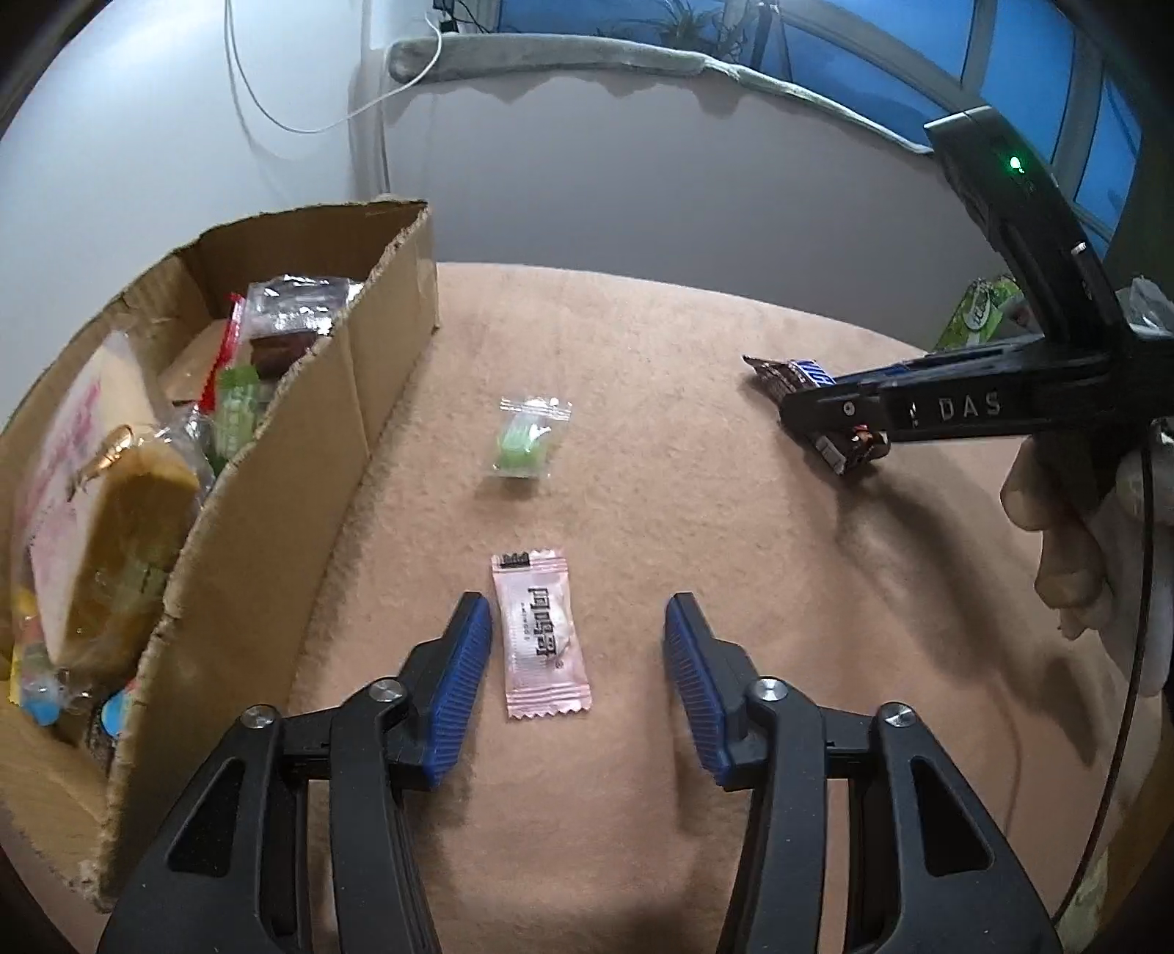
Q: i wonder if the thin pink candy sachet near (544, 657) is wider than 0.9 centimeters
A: Yes
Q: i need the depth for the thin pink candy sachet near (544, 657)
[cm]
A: 11.6 centimeters
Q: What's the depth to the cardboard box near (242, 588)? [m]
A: 0.073 meters
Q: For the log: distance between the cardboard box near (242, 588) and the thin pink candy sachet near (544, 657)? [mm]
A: 79 millimeters
